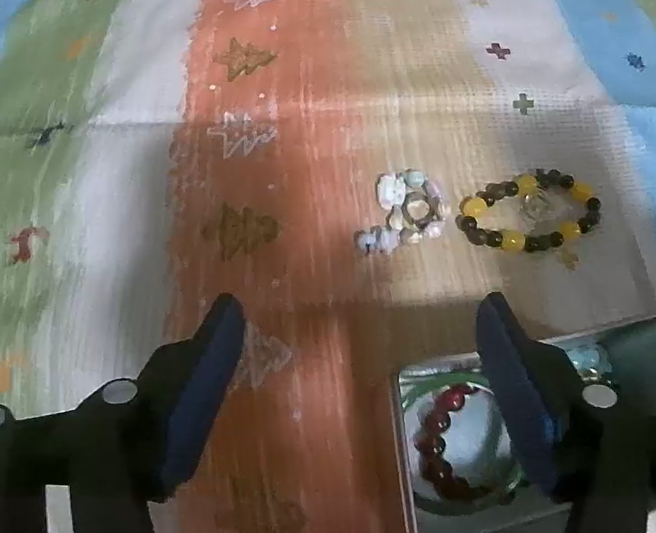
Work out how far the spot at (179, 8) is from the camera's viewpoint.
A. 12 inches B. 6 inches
A.

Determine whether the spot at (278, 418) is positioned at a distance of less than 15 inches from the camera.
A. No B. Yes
B.

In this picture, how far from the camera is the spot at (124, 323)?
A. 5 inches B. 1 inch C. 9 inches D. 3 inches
C.

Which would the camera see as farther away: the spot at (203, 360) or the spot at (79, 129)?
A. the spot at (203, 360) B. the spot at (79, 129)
B.

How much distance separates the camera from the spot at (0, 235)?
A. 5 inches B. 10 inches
B.

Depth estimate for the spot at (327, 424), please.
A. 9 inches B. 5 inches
A.

